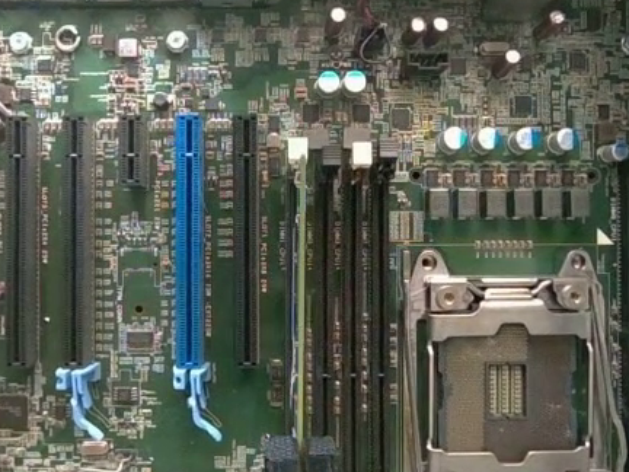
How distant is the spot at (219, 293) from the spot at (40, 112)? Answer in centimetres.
9.5 centimeters
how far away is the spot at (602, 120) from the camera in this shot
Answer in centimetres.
22.4 centimeters
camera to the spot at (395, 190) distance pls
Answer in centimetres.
21.7 centimeters
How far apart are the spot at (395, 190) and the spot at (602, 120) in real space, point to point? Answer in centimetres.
8.3 centimeters
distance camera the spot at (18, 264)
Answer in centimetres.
19.6 centimeters
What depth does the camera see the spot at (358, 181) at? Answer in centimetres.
20.9 centimeters
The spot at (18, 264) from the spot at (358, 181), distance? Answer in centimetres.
12.5 centimeters
